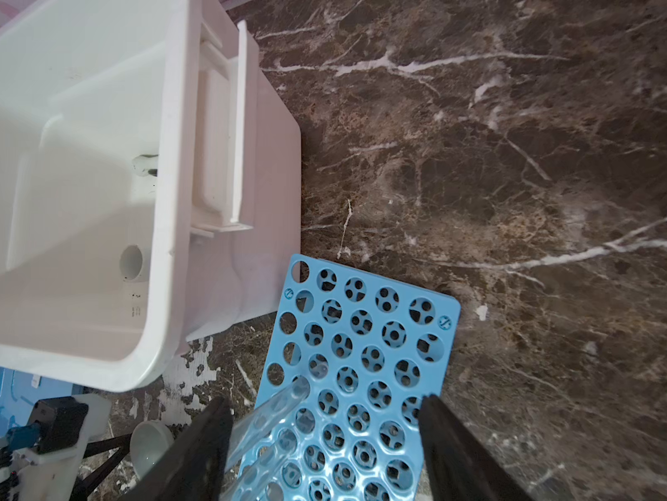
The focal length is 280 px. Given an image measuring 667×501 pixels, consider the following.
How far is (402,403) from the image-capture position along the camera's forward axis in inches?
7.31

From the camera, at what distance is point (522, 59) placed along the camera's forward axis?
0.234 meters

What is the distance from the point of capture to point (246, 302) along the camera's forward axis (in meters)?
0.191

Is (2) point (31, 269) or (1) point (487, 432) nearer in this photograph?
(1) point (487, 432)

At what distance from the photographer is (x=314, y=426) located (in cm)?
20.5

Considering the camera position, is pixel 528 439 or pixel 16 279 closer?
pixel 528 439

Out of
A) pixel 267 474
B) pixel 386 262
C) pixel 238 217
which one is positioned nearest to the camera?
pixel 238 217

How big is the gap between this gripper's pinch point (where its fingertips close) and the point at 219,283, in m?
0.097

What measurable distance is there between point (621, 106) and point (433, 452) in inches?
10.46

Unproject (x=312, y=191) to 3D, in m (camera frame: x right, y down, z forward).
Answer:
(-0.022, -0.057, 0.291)

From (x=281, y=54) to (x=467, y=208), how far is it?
0.265 metres

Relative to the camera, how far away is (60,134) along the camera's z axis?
31.6cm

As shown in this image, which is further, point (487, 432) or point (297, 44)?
point (297, 44)

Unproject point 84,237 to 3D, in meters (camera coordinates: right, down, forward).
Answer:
(-0.313, -0.016, 0.338)

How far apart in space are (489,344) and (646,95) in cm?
19.6

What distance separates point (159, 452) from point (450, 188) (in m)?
0.399

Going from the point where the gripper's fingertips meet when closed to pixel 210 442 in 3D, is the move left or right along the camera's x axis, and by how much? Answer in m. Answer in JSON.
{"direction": "left", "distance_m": 0.029}

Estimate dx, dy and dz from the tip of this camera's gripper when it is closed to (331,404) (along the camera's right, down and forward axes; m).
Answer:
(0.003, 0.054, 0.109)

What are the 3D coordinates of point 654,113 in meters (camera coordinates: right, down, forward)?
(0.220, -0.088, 0.201)

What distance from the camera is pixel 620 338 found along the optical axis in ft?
0.640

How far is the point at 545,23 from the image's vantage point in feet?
0.759

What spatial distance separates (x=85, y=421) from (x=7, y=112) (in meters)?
0.306

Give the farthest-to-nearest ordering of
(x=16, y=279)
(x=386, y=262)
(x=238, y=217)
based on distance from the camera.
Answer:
1. (x=16, y=279)
2. (x=386, y=262)
3. (x=238, y=217)

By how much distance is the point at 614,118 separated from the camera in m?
0.209

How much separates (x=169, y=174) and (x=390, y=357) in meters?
0.164

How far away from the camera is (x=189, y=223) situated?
12.6cm

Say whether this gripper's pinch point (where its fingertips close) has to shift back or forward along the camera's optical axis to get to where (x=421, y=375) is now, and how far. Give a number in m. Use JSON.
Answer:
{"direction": "forward", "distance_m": 0.088}
